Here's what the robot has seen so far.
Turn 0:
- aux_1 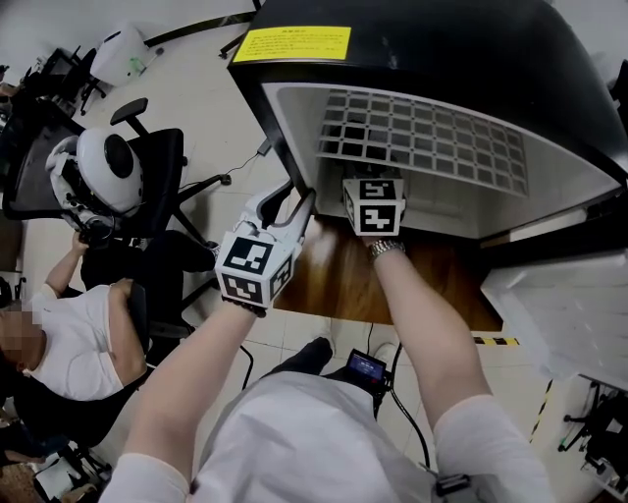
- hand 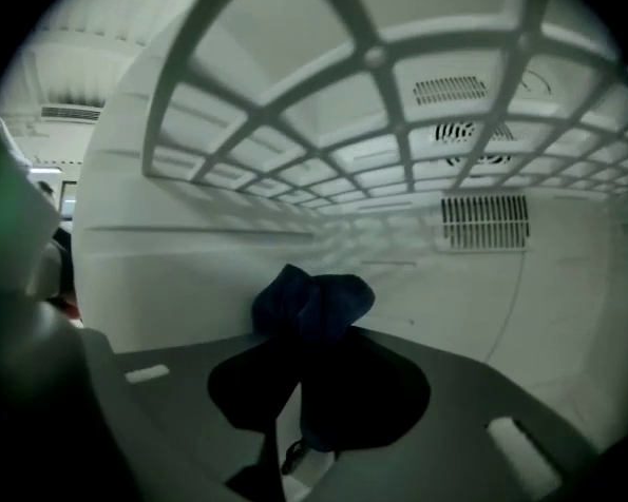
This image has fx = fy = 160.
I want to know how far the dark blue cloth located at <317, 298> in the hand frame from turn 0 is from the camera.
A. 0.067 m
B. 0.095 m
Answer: B.
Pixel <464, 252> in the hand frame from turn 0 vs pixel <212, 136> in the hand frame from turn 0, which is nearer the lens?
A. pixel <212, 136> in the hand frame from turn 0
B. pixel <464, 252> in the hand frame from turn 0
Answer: A.
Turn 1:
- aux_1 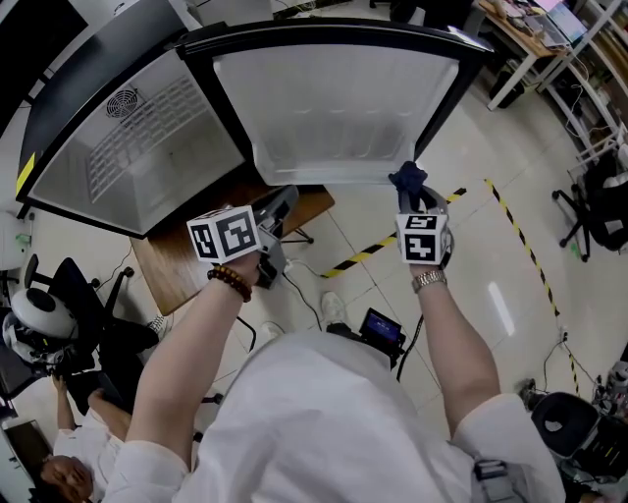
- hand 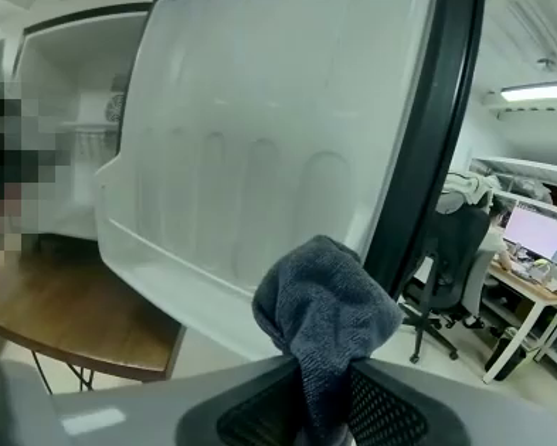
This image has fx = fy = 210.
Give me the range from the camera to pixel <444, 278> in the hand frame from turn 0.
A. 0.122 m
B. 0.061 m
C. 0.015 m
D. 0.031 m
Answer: A.
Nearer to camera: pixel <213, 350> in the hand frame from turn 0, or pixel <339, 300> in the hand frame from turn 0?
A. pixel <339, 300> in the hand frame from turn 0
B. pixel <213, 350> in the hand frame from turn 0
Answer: B.
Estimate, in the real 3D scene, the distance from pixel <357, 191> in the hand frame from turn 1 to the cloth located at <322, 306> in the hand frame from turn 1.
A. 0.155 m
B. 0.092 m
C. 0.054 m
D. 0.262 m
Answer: B.
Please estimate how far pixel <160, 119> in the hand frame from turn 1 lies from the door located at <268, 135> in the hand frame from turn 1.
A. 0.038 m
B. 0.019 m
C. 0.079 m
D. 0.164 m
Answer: D.
